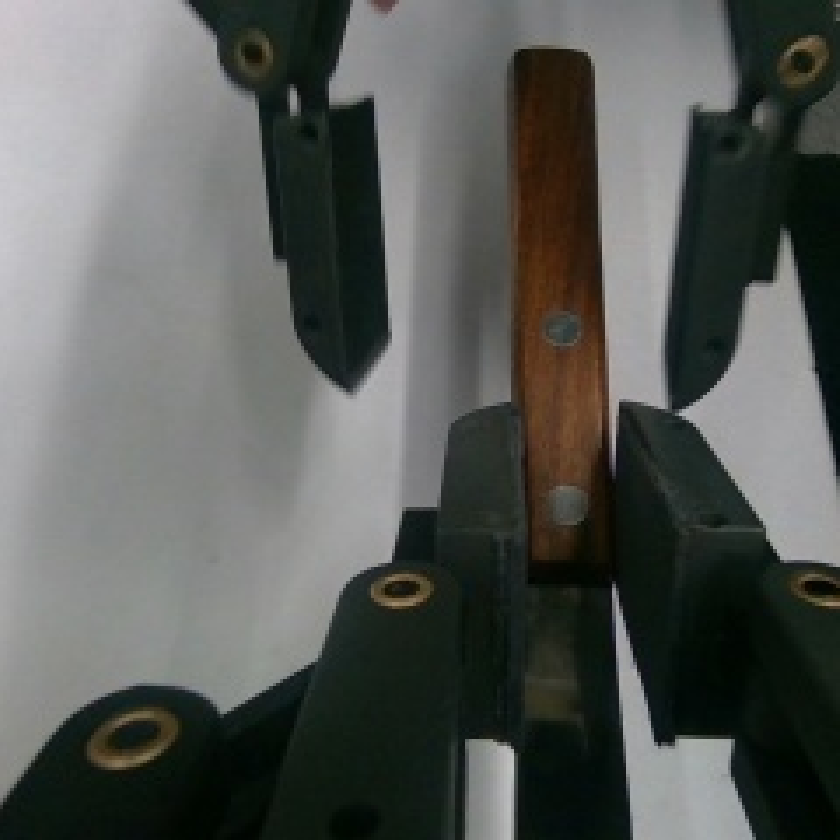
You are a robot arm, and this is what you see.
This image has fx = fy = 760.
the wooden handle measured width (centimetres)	1
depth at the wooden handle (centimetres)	10
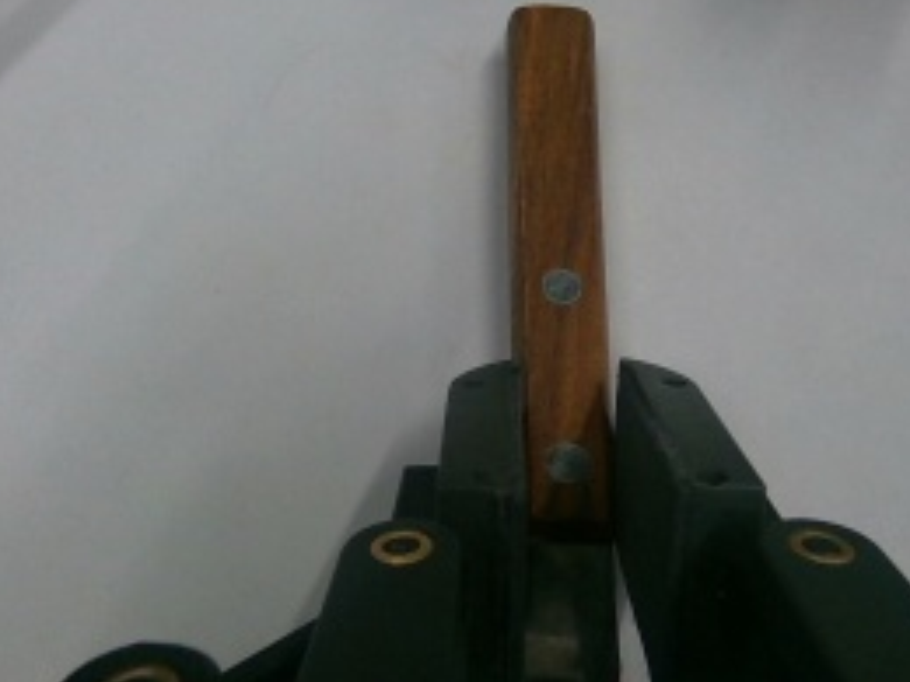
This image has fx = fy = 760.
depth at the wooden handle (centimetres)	10
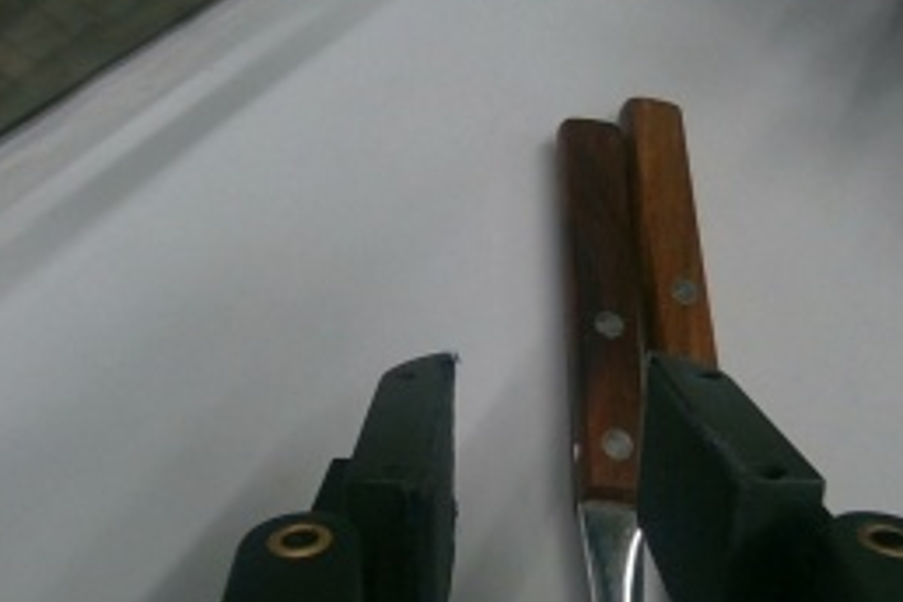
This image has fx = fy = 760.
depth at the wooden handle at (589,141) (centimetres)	18
